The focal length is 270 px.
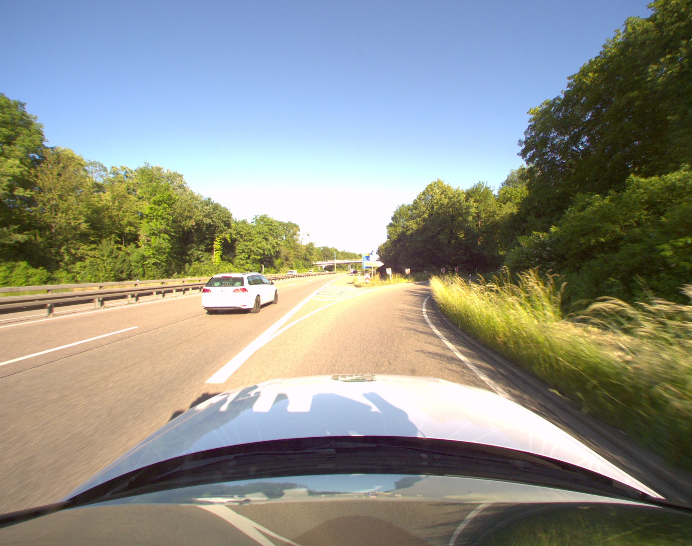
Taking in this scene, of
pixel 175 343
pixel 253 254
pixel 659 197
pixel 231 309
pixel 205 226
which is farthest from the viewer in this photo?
pixel 253 254

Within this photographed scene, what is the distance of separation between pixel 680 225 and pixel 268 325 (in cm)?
1063

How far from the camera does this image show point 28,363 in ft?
15.0

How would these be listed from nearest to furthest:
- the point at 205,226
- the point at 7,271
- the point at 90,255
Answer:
the point at 7,271 → the point at 90,255 → the point at 205,226

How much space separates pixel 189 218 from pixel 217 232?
991 cm

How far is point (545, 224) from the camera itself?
18.8 metres

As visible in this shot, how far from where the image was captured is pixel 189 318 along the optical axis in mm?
8304

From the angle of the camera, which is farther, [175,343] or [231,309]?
[231,309]

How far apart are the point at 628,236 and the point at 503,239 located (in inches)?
672

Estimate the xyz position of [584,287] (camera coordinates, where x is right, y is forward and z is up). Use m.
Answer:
(7.91, 8.83, -0.46)

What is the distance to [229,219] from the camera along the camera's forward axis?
193ft

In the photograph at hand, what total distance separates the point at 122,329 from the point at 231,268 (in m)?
60.8

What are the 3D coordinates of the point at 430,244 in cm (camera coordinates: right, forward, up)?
(1386, 4418, 459)

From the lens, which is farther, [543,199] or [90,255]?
[90,255]

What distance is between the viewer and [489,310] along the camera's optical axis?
5.11 metres

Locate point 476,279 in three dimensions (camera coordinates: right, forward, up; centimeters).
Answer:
(1444, 2956, -75)

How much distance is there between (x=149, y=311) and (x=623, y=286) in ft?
53.5

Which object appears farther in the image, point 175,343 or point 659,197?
point 659,197

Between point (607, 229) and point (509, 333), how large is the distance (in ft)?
26.5

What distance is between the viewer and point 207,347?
5.49m

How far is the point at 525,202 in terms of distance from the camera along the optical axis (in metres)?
21.8

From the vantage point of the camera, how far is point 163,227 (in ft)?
127

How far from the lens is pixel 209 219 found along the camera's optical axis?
56.5 meters
